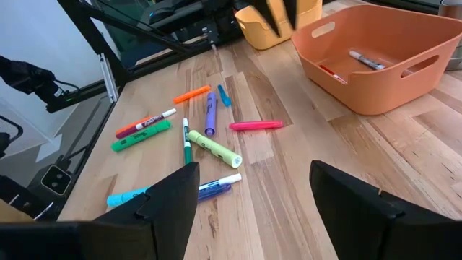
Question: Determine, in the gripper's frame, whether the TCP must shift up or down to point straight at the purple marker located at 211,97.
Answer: Down.

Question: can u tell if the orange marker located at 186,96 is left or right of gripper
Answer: Left.

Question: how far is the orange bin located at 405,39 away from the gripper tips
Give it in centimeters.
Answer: About 37.9 centimeters.

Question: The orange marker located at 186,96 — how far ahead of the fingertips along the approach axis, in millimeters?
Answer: About 424 millimeters.

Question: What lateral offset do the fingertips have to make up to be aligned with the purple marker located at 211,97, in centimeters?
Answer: Left: 6.0 centimeters.

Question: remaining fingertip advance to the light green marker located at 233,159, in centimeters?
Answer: About 19.3 centimeters.

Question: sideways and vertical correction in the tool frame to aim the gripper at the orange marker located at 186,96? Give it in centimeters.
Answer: Left: 12.1 centimeters, down: 5.9 centimeters.

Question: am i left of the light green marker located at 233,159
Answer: No.

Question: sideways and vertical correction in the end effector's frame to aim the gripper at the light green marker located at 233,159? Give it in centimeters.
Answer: Left: 1.4 centimeters, down: 9.5 centimeters.

